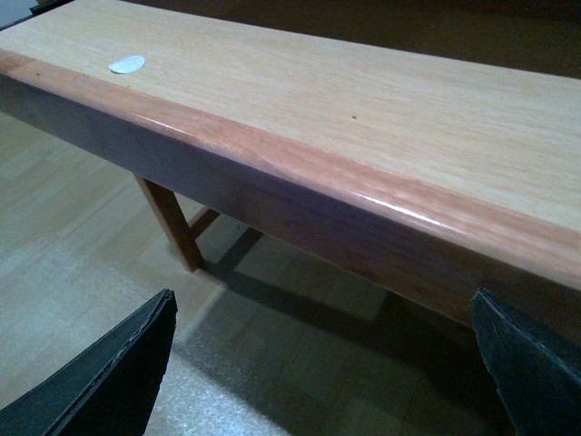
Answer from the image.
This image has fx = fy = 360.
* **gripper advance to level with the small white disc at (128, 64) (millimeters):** 194
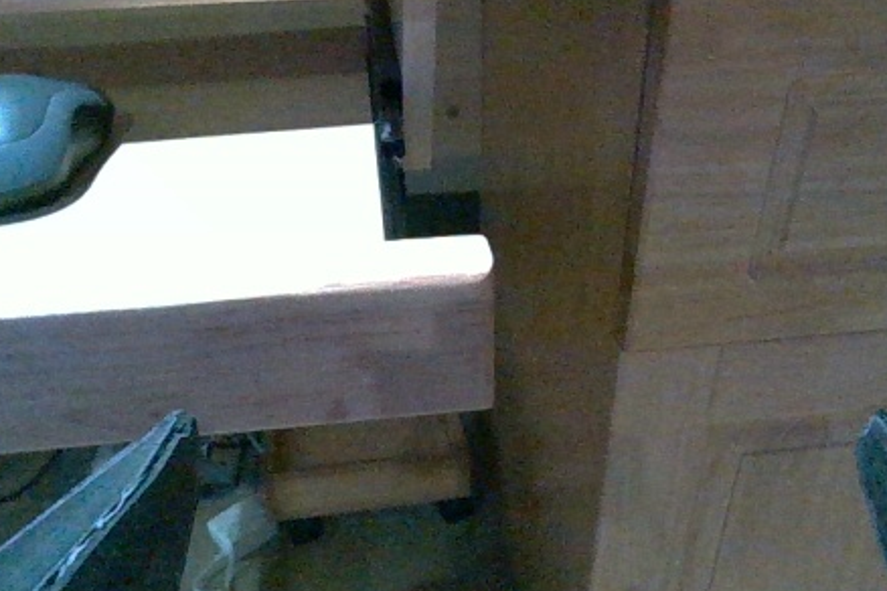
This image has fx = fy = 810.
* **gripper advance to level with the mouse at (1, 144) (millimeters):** 170
